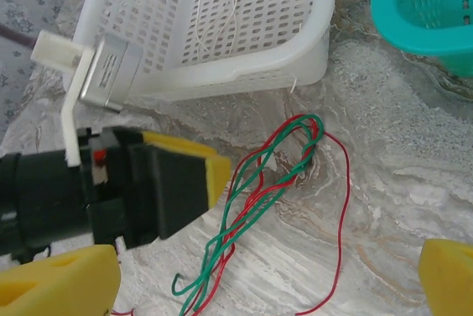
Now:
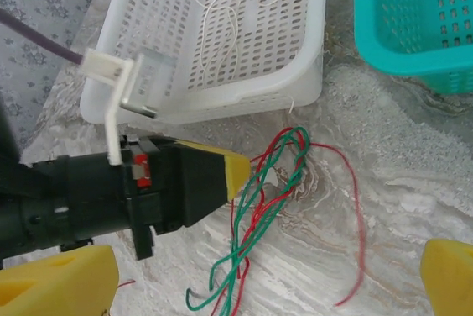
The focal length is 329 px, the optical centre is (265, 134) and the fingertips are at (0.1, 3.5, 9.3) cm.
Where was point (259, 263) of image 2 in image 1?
[254, 252]
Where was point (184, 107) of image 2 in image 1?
[176, 83]
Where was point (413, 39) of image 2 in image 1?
[432, 13]
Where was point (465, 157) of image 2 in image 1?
out of view
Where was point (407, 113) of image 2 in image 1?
[420, 97]
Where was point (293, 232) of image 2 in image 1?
[291, 221]
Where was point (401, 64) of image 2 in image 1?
[425, 41]
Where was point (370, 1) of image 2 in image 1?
out of view
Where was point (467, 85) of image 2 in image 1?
out of view
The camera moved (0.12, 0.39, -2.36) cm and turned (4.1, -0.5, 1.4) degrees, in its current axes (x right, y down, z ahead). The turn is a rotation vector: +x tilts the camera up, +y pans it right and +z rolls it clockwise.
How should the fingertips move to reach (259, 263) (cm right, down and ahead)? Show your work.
Same point in image 1: (254, 252)
Lens distortion: small
Without the rotation = (254, 252) rotated by (-4.1, 0.5, -1.4) degrees = (260, 279)
Parallax in y = 279 - 263 = 16 px
Pixels from centre = 279 - 134 = 145 px
Depth = (focal length × move down - pixels from centre × move ahead) / parallax = (329 × 0.39 - 145 × (-2.36)) / 16 = (128.31 - (-342.2)) / 16 = 470.51 / 16 = 29.4 cm
Right of the camera = (x - centre x) × depth / focal length = (259 - 265) × 29.4 / 329 = -0.5 cm
Down from the camera = (y - centre y) × depth / focal length = (263 - 134) × 29.4 / 329 = 11.5 cm
Offset = (right, down, depth) - fingertips = (-0.5, 11.5, 29.4) - (0.1, 3.5, 9.3) = (-0.6, 8.0, 20.1) cm
Between the fingers? no
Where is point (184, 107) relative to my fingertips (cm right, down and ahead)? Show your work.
Same point in image 1: (176, 83)
Lens distortion: small
Without the rotation = (176, 83) rotated by (-4.1, 0.5, -1.4) degrees = (179, 109)
Parallax in x = 179 - 184 = -5 px, too small to triangulate
Estimated depth ≈ 25.8 cm
Right of the camera = (x - centre x) × depth / focal length = (184 - 265) × 25.8 / 329 = -6.4 cm
Down from the camera = (y - centre y) × depth / focal length = (107 - 134) × 25.8 / 329 = -2.1 cm
Offset = (right, down, depth) - fingertips = (-6.4, -2.1, 25.8) - (0.1, 3.5, 9.3) = (-6.5, -5.6, 16.5) cm
Between the fingers? no
